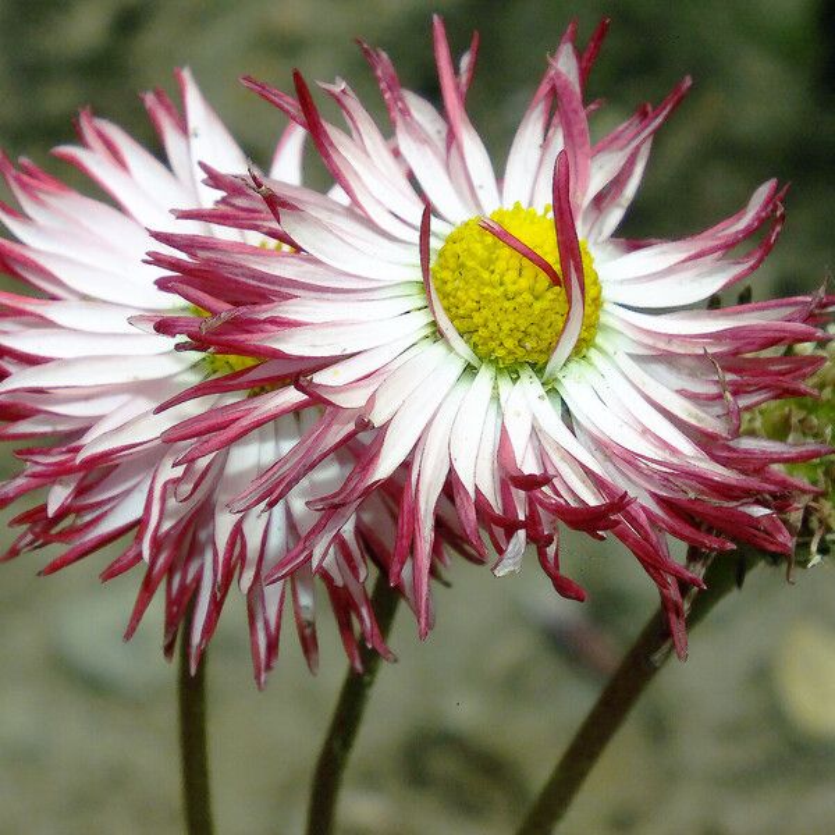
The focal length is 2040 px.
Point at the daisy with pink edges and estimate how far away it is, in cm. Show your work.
Location: (508, 330)
Edge pixels: (213, 180), (803, 486)
Span in the image = √((803 - 213)² + (486 - 180)²) = 665 px
Actual span ≈ 3.7 cm
Depth = focal length × actual span / span in the image = 2040 × 3.7 / 665 = 11.4 cm
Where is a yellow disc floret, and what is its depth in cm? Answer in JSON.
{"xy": [510, 288], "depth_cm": 11.4}
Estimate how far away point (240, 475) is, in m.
0.119
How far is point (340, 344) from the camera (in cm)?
11.1
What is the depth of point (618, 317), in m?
0.118
